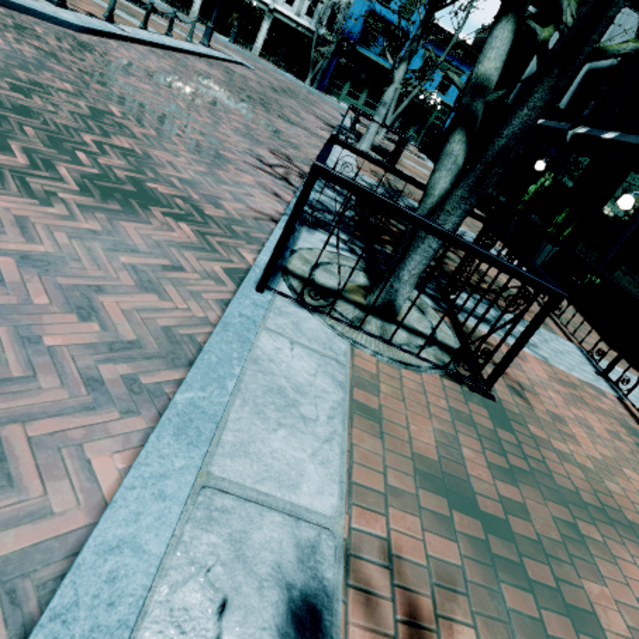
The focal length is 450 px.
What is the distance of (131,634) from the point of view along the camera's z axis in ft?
4.53

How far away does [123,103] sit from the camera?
641 cm

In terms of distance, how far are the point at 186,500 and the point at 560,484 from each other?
2577 mm

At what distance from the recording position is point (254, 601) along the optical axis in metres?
1.59

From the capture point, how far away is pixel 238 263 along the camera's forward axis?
3.92 meters

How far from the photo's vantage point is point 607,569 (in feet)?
8.34

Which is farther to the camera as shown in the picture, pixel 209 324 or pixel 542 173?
pixel 542 173

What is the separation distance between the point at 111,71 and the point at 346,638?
884 centimetres

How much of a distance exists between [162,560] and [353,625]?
719mm

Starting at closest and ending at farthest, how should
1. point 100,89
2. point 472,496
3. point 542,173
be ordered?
point 472,496 < point 100,89 < point 542,173

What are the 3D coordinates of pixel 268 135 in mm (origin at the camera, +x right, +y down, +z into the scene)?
(-1054, -3906, 9466)

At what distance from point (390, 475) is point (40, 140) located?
416 centimetres

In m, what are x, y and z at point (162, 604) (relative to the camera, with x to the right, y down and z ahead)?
(-0.47, 0.86, 1.47)

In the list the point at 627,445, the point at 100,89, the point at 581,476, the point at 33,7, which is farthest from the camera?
the point at 33,7

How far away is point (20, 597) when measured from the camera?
4.85 ft

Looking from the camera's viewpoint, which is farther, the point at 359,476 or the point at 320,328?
the point at 320,328

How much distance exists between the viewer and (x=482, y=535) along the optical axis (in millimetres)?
2327

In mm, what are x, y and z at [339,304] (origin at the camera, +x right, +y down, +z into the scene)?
(186, -132, 3780)

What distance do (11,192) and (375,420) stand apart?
115 inches

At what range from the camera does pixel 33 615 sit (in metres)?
1.45

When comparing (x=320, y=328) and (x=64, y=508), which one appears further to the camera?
(x=320, y=328)

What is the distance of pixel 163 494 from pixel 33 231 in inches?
84.2

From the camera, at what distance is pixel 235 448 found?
2082 mm
